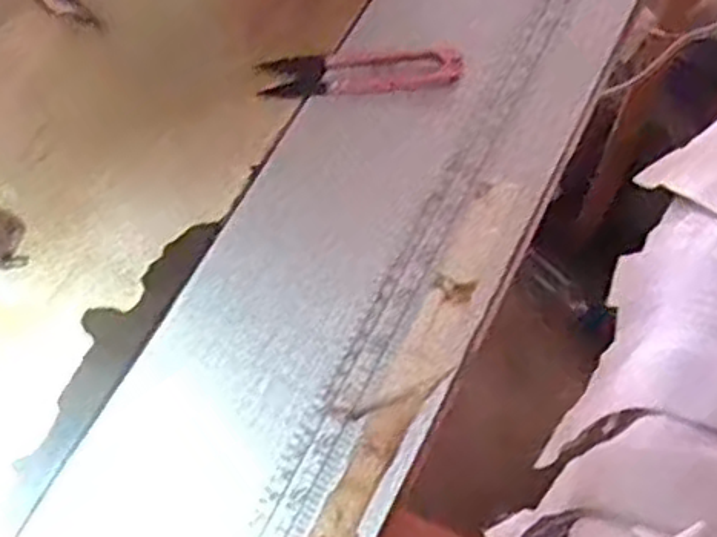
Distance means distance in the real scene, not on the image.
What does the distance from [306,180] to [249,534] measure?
6.51 inches

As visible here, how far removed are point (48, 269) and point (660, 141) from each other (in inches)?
33.42

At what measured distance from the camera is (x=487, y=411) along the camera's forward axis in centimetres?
119.1

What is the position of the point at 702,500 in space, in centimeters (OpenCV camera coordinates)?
(22.9, 15.5, 58.2)

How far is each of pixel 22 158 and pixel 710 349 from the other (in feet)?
1.59

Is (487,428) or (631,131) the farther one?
(487,428)

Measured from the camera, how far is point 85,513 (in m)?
0.35

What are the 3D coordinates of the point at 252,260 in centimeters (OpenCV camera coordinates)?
(-4.9, -0.4, 40.0)

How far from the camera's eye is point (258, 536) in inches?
13.71

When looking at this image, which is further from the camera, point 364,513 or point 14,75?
point 14,75

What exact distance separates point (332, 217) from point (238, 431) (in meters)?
0.11

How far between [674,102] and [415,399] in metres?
0.76

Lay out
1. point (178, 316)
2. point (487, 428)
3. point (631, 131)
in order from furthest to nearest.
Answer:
point (487, 428) > point (631, 131) > point (178, 316)

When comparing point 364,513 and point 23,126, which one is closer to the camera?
point 364,513

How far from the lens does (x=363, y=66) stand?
1.445ft

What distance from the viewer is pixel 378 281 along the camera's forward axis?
1.299 feet

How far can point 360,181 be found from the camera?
418mm

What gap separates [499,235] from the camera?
0.41 meters

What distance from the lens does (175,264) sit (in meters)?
0.40

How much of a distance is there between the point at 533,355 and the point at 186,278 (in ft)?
2.81

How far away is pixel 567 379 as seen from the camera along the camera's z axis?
3.947 feet

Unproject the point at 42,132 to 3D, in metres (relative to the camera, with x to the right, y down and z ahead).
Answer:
(-0.154, -0.066, 0.418)

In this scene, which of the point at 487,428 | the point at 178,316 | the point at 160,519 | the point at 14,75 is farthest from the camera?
the point at 487,428
